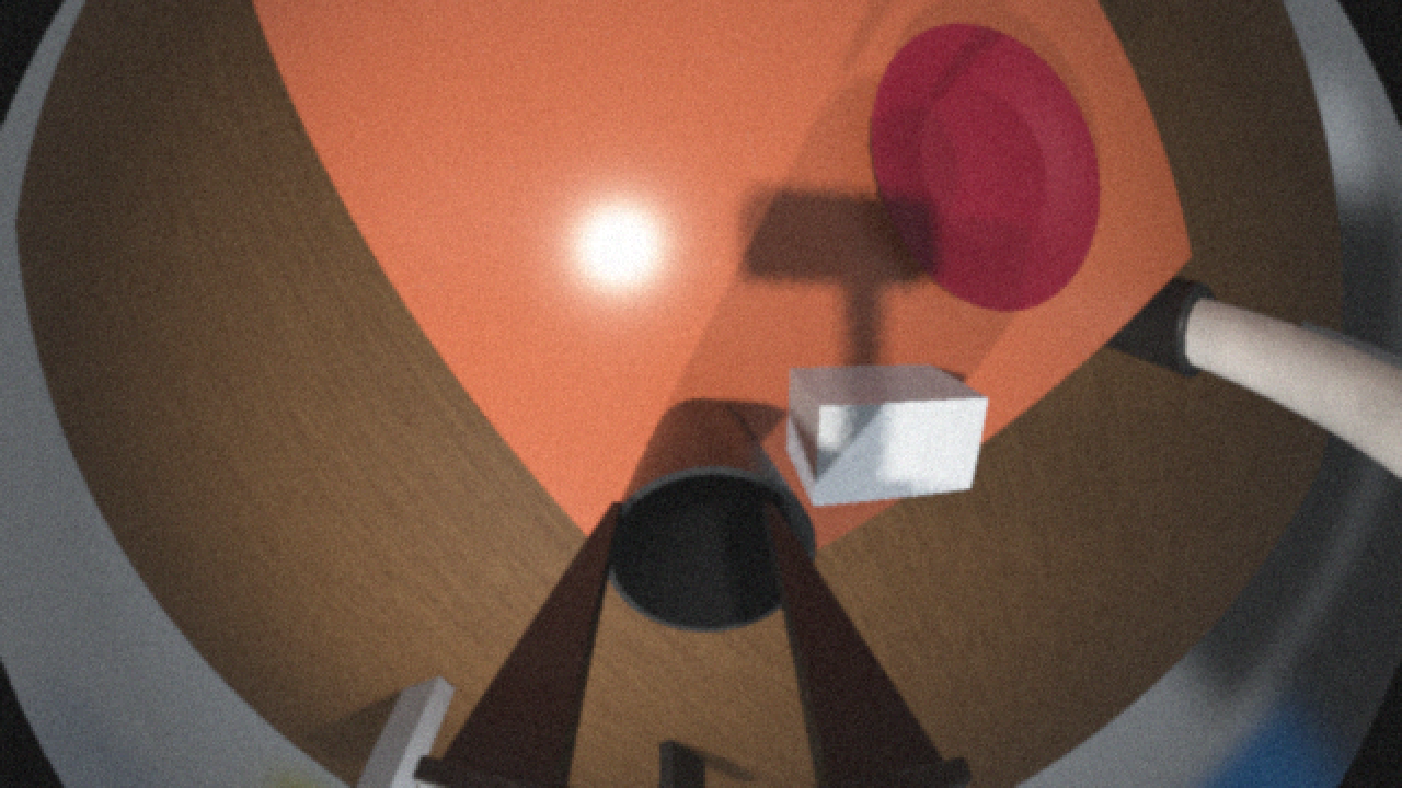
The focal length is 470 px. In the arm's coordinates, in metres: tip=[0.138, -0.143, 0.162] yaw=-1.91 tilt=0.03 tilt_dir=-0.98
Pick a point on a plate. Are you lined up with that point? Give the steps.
Plate: pixel (986, 167)
Going straight down, the gripper lands at: (689, 420)
Gap right in the picture ≈ 0.178 m
Gap up in the picture ≈ 0.150 m
Picture right, in the arm's axes = (cos(yaw), sin(yaw)) = (cos(-1.91), sin(-1.91)) = (-0.333, -0.943)
Picture up, in the arm's axes = (-sin(yaw), cos(yaw)) = (0.943, -0.333)
Move = gap right * picture right + gap up * picture up = 0.178 * (-0.333, -0.943) + 0.150 * (0.943, -0.333) = (0.082, -0.218) m
Target = tip + move = (0.138, -0.143) + (0.082, -0.218) = (0.220, -0.361) m
Distance to move = sqrt(0.082^2 + (-0.218)^2) = 0.233 m
Lined up (within 0.02 m)? 0.233 >= 0.02, so no
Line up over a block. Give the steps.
Block: pixel (881, 432)
Going straight down, the gripper lands at: (689, 420)
Gap right in the picture ≈ 0.089 m
Gap up in the picture ≈ 0.006 m, ignoring height (the point only appears below the landing spot because of the viewpoint)
Picture right, in the arm's axes = (cos(yaw), sin(yaw)) = (cos(-1.91), sin(-1.91)) = (-0.333, -0.943)
Picture up, in the arm's axes = (-sin(yaw), cos(yaw)) = (0.943, -0.333)
Move = gap right * picture right + gap up * picture up = 0.089 * (-0.333, -0.943) + 0.006 * (0.943, -0.333) = (-0.024, -0.086) m
Target = tip + move = (0.138, -0.143) + (-0.024, -0.086) = (0.114, -0.229) m
Distance to move = sqrt((-0.024)^2 + (-0.086)^2) = 0.089 m
Already lined up (within 0.02 m)? 0.089 >= 0.02, so no
